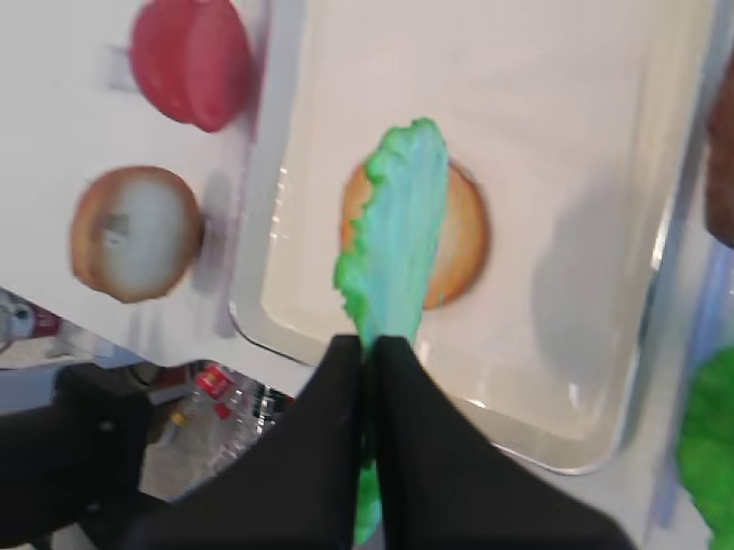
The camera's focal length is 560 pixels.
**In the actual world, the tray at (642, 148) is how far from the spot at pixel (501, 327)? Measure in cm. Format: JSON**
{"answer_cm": 12.0}

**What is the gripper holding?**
The gripper is holding a green, ruffled piece that looks like toy lettuce.

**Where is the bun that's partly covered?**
It is in the tray, beneath the green leafy piece.

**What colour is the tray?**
The tray is cream or off-white.

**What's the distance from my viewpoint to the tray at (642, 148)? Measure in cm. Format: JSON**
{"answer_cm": 28.8}

